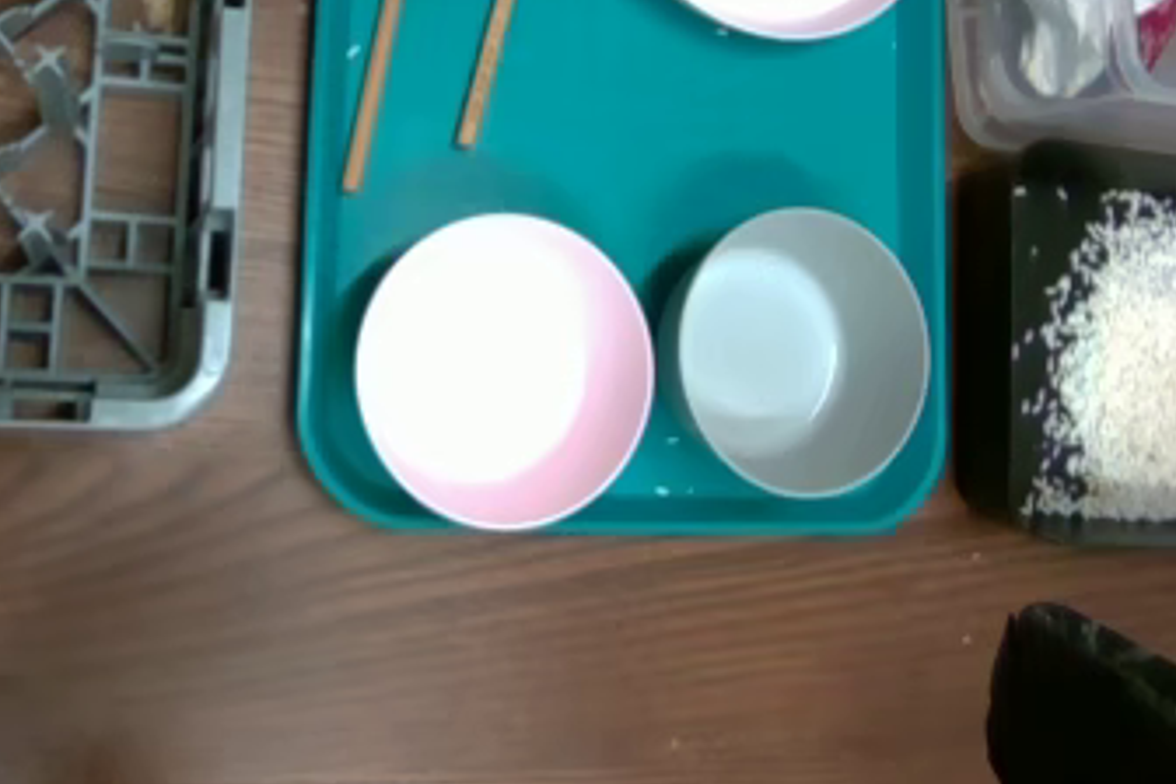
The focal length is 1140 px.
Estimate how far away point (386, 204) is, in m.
0.478
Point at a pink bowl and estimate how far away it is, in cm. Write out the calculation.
Location: (505, 330)
Opposite edges: (396, 265), (611, 480)
Size in pixels = √((611 - 396)² + (480 - 265)²) = 304 px
True size ≈ 12.0 cm
Distance = focal length · true size / size in pixels = 1140 · 12.0 / 304 = 45.0 cm
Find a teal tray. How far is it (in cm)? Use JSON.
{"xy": [677, 124], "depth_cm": 52.0}
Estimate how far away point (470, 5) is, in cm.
49.9
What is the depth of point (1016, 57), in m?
0.542
